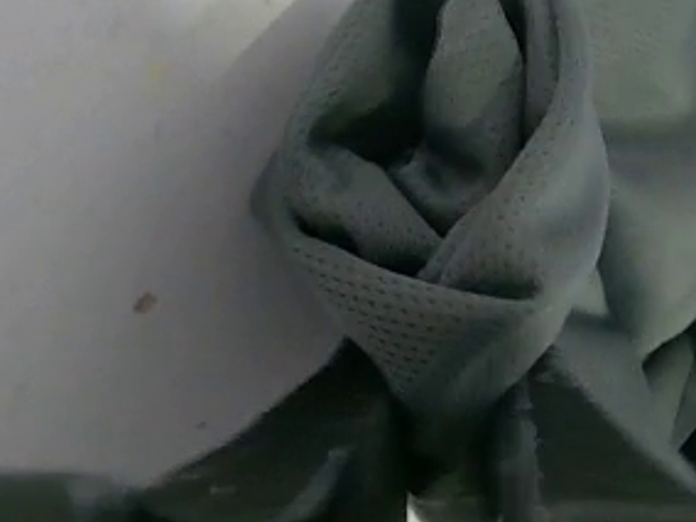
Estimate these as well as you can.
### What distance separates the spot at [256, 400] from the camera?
The depth is 14.1 centimeters.

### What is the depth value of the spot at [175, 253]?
12.2 centimeters.

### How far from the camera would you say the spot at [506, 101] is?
Depth: 12.0 centimeters.

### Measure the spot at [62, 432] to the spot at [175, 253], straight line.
Somewhere around 2.5 centimeters.

